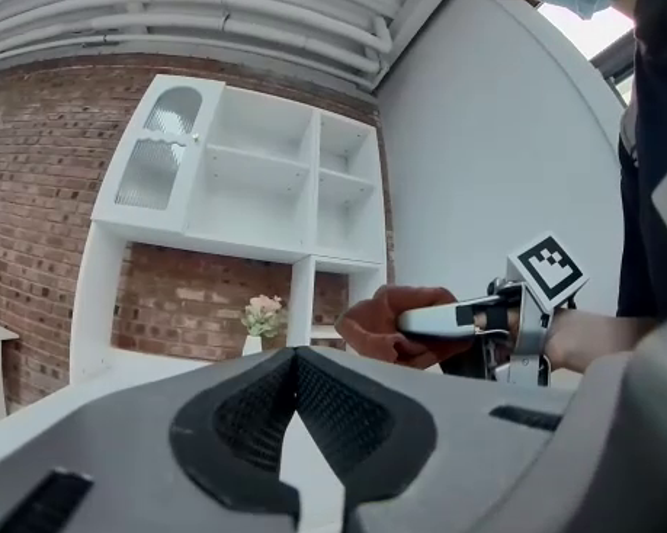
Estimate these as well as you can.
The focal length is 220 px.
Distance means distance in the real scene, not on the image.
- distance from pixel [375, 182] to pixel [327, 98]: 88.9 centimetres
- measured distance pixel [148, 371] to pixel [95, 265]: 42.9 centimetres
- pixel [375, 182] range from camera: 89.2 centimetres
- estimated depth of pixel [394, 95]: 129.4 centimetres
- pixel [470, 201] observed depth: 88.0 centimetres
